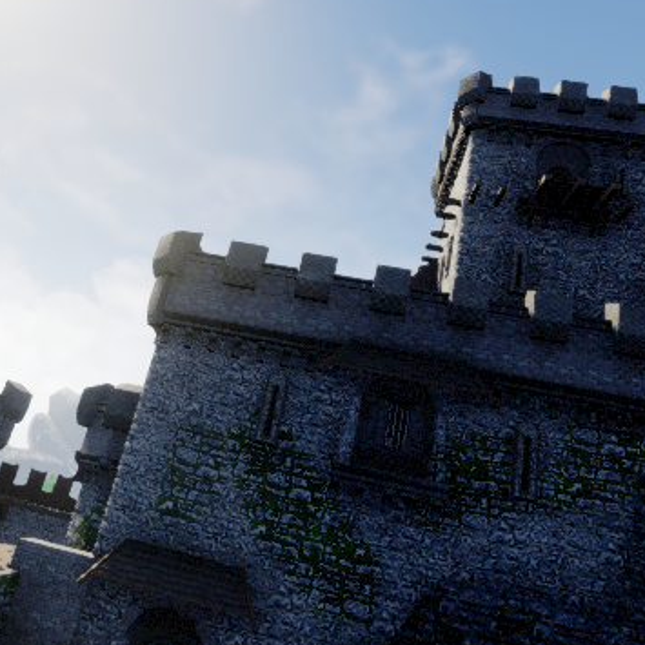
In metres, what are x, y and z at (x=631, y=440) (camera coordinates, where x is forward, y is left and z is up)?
(21.75, -10.91, -4.16)

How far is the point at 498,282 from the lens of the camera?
2976 cm

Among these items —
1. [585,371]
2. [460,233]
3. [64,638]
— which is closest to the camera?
[64,638]

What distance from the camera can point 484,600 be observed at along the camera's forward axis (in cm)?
1986

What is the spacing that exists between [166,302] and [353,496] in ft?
34.2

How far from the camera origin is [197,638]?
20.4 m

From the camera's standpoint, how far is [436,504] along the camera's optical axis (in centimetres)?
2075

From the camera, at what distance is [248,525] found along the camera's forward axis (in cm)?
2095

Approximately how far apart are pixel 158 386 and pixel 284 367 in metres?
4.98

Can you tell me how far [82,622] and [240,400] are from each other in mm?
9222

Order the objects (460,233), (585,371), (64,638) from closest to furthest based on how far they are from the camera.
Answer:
(64,638) < (585,371) < (460,233)

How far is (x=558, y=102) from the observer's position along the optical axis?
3231cm

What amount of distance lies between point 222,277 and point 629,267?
66.8 feet

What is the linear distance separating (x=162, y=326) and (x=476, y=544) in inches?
558

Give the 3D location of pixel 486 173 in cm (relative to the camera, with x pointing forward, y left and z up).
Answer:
(3178, -876, 809)

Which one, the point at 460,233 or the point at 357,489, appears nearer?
the point at 357,489

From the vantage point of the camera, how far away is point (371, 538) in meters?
20.8

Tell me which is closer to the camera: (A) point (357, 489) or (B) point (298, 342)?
(A) point (357, 489)

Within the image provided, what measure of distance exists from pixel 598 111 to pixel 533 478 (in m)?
21.7

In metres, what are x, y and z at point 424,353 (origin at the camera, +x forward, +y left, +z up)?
(22.45, -3.79, -1.14)

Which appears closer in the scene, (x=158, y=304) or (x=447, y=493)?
(x=447, y=493)

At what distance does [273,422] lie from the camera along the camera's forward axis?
72.0 feet

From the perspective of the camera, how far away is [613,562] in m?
20.5
